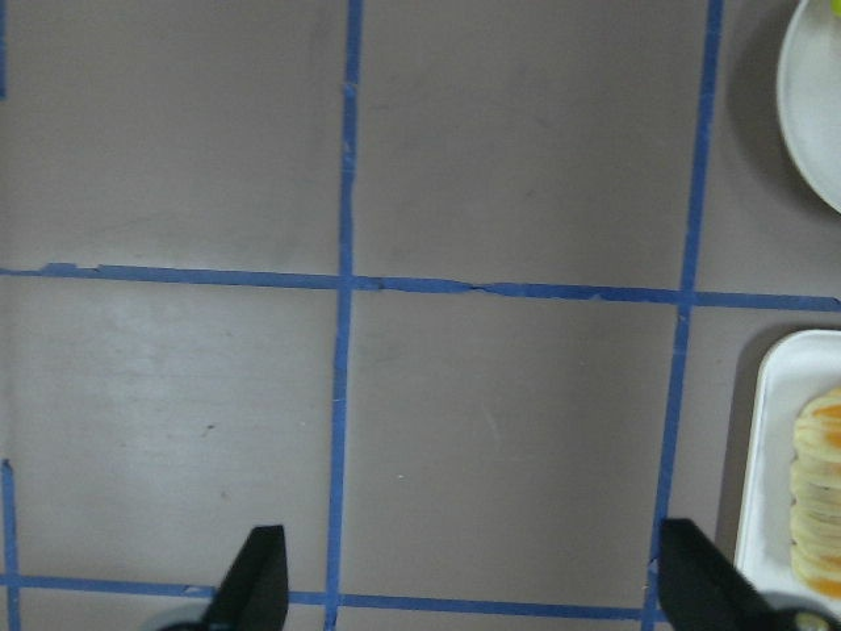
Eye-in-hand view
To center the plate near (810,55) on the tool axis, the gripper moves 24.1 centimeters right and 20.0 centimeters up.
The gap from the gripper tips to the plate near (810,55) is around 40.8 centimeters.
